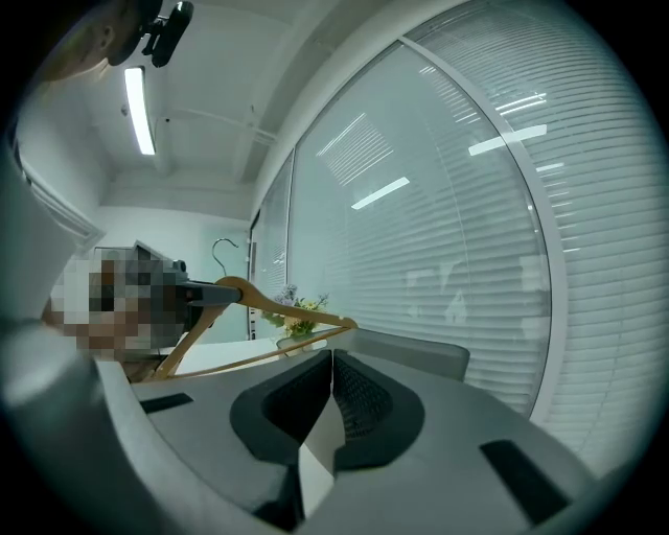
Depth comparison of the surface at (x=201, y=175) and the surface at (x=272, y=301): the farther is the surface at (x=201, y=175).
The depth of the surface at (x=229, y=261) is 245.3 centimeters.
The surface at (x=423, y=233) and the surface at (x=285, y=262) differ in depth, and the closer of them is the surface at (x=423, y=233).
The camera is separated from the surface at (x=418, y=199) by 36.7 centimeters.
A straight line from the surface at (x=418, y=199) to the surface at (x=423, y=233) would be 9.6 centimeters long.
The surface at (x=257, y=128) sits 152.2 centimeters from the camera.
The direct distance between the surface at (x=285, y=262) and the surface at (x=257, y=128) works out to 196.7 centimeters.
